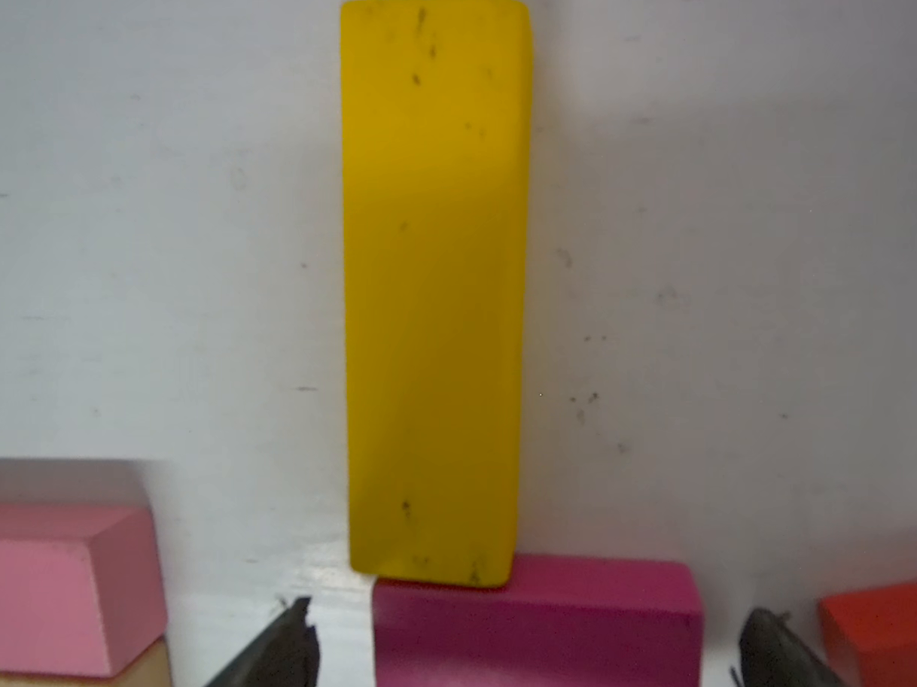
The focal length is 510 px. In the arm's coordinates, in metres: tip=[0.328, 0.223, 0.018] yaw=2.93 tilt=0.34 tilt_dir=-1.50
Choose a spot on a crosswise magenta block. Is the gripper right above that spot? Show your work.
Crosswise magenta block: pixel (536, 680)
Going straight down, the gripper lands at: (537, 643)
Gap right in the image ≈ 0.000 m
Gap up in the image ≈ -0.007 m
Image right, in the arm's axes = (cos(yaw), sin(yaw)) = (cos(2.93), sin(2.93)) = (-0.978, 0.210)
Image up, in the arm's axes = (-sin(yaw), cos(yaw)) = (-0.210, -0.978)
Move = gap right × image right + gap up × image up = 0.000 × (-0.978, 0.210) + (-0.007) × (-0.210, -0.978) = (0.001, 0.007) m
Target = tip + move = (0.328, 0.223) + (0.001, 0.007) = (0.329, 0.230) m
Length of the move = √(0.001² + 0.007²) = 0.007 m
Lined up (within 0.02 m)? 0.007 < 0.02, so yes
